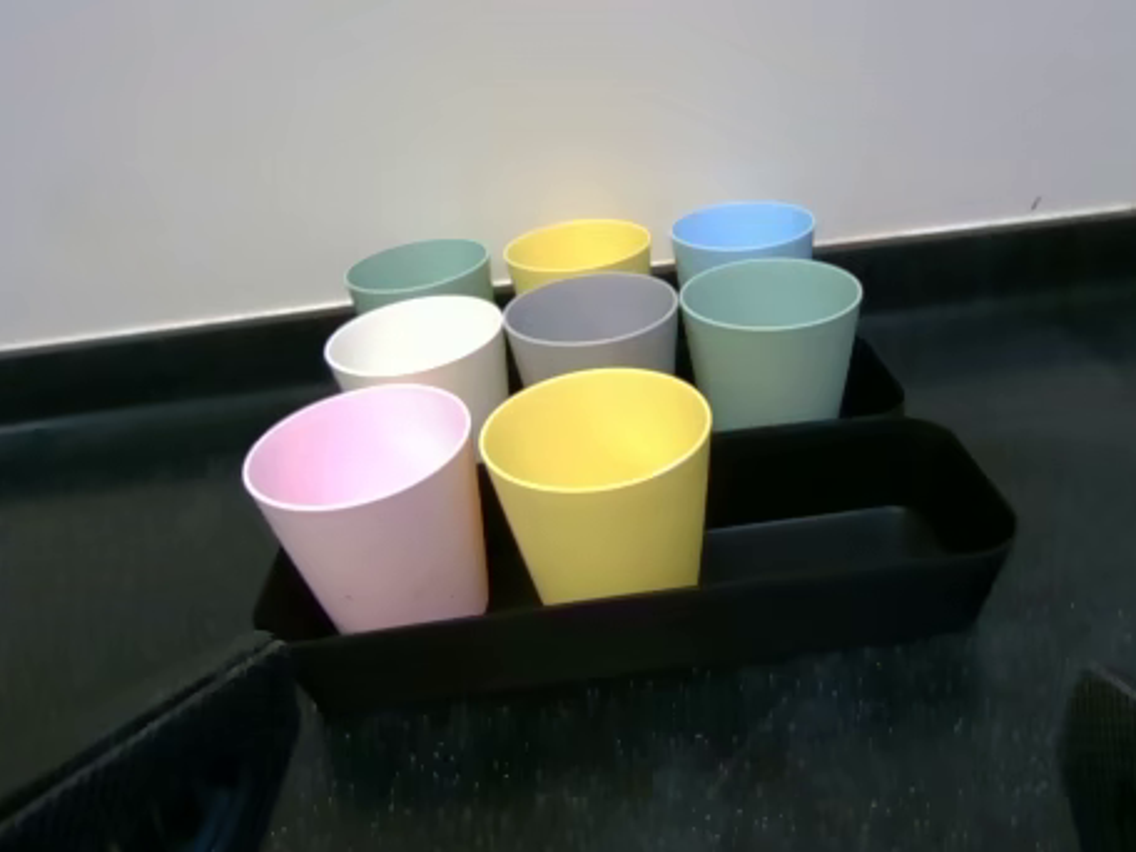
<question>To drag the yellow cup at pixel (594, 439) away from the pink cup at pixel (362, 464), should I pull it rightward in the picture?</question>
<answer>yes</answer>
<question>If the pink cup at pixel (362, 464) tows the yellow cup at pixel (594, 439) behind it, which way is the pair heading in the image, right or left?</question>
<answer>left</answer>
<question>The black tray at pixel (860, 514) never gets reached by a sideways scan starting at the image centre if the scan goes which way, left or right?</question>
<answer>left</answer>
